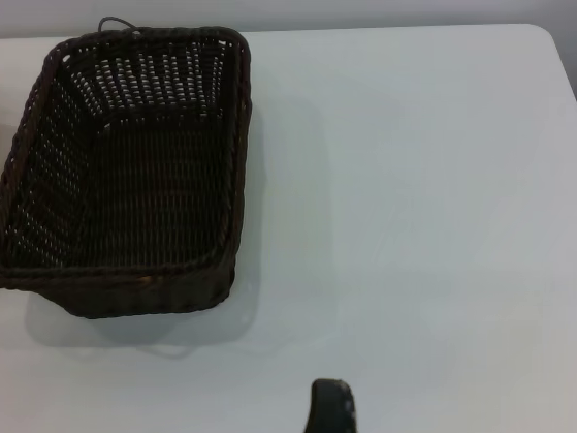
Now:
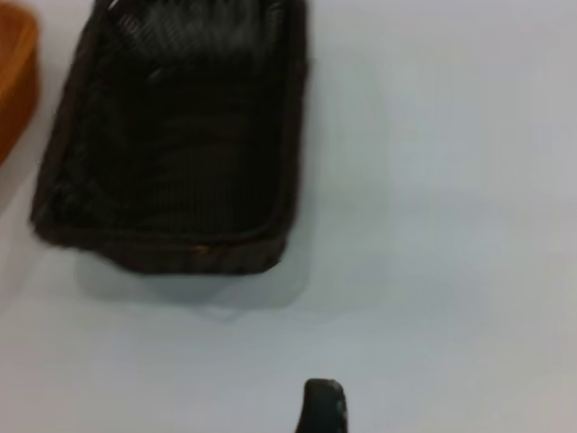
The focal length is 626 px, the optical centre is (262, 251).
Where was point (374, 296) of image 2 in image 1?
[323, 325]
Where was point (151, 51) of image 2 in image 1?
[100, 107]
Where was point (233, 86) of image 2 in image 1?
[181, 137]
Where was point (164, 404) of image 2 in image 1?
out of view
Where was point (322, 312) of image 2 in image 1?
[274, 344]
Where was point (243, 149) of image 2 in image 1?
[192, 194]
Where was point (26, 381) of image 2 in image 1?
out of view
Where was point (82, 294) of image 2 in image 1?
[32, 341]
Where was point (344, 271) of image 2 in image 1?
[293, 303]
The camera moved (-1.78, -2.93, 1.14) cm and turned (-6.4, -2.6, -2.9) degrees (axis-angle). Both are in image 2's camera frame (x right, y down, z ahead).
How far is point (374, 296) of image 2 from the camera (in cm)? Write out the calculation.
Match in image 1: (323, 325)
Lens distortion: small
With the camera's turn undone = (323, 325) rotated by (6.4, 2.6, 2.9) degrees = (349, 259)
Shift in y = 259 − 296 = -37 px
Pixels from centre = 259 − 251 = 8 px
Depth = (focal length × move down − pixels from centre × move ahead) ÷ shift = (626 × (-2.93) − 8 × 1.14) ÷ (-37) = (-1834.18 − 9.12) ÷ (-37) = -1843.3 ÷ (-37) = 49.8 cm
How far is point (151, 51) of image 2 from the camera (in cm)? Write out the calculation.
Match in image 1: (100, 107)
Lens distortion: small
With the camera's turn undone = (100, 107) rotated by (6.4, 2.6, 2.9) degrees = (135, 25)
Shift in y = 25 − 51 = -26 px
Pixels from centre = 25 − 251 = -226 px
Depth = (focal length × move down − pixels from centre × move ahead) ÷ shift = (626 × (-2.93) − (-226) × 1.14) ÷ (-26) = (-1834.18 − (-257.64)) ÷ (-26) = -1576.54 ÷ (-26) = 60.6 cm
